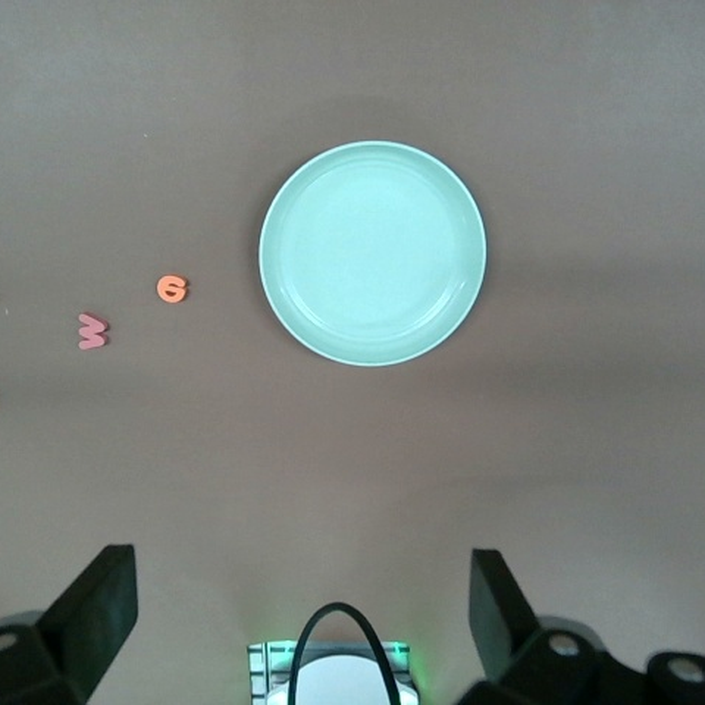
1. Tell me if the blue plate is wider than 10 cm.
Yes.
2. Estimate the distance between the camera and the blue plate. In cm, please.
51.4 cm.
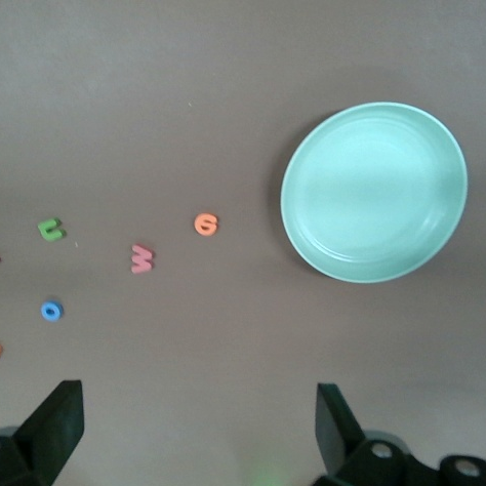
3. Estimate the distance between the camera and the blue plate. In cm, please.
44.5 cm.
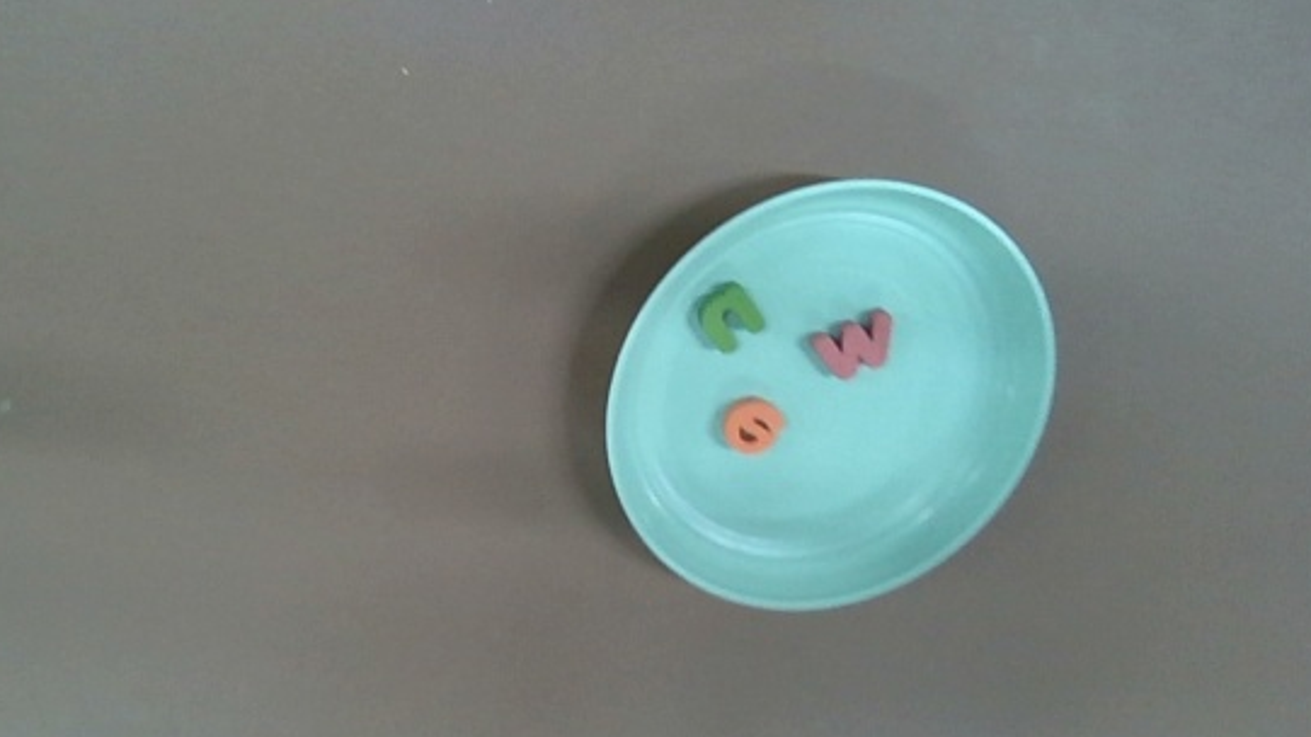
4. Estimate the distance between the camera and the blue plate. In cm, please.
44.5 cm.
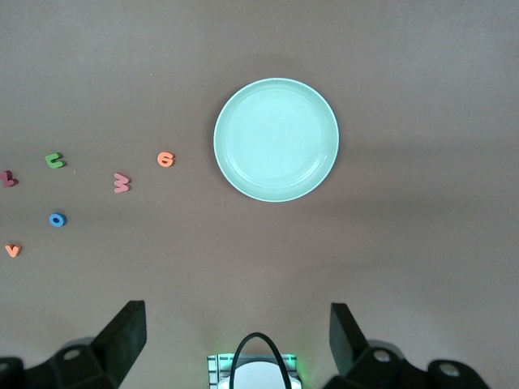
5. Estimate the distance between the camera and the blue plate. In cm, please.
51.4 cm.
